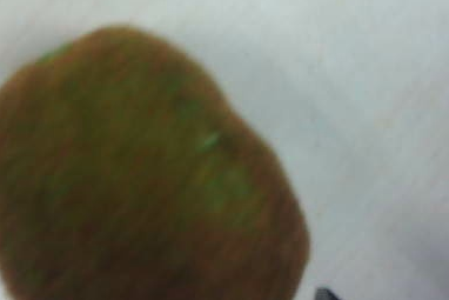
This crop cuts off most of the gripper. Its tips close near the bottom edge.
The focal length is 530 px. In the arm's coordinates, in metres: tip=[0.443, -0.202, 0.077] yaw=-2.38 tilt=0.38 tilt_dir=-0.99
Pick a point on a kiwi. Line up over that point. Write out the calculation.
Kiwi: at (138, 193)
Where the gripper would land: (107, 273)
Error right in the image ≈ 0.006 m
Error up in the image ≈ 0.015 m
Image right, in the arm's axes = (cos(yaw), sin(yaw)) = (cos(-2.38), sin(-2.38)) = (-0.724, -0.690)
Image up, in the arm's axes = (-sin(yaw), cos(yaw)) = (0.690, -0.724)
Move = error right * image right + error up * image up = 0.006 * (-0.724, -0.690) + 0.015 * (0.690, -0.724) = (0.006, -0.015) m
New position = tip + move = (0.443, -0.202) + (0.006, -0.015) = (0.449, -0.217) m
Distance to move = sqrt(0.006^2 + (-0.015)^2) = 0.016 m
Lined up before the move (within 0.02 m)? 0.016 < 0.02, so yes
